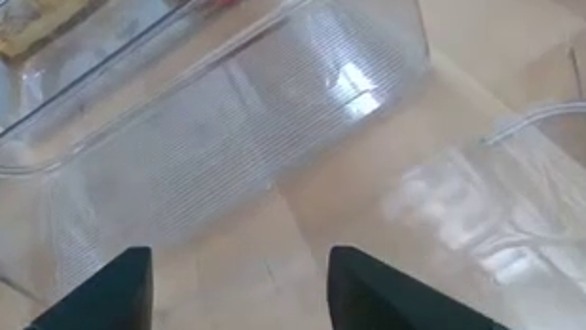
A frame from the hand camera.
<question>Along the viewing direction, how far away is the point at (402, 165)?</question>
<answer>It's 10.1 in away.</answer>
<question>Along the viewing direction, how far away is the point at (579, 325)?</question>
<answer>It's 7.5 in away.</answer>
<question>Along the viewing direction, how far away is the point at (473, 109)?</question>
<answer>It's 10.3 in away.</answer>
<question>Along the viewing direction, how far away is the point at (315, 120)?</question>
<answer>It's 10.7 in away.</answer>
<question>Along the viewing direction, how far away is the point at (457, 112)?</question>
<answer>It's 10.4 in away.</answer>
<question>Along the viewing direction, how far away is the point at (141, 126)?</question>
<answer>It's 9.2 in away.</answer>
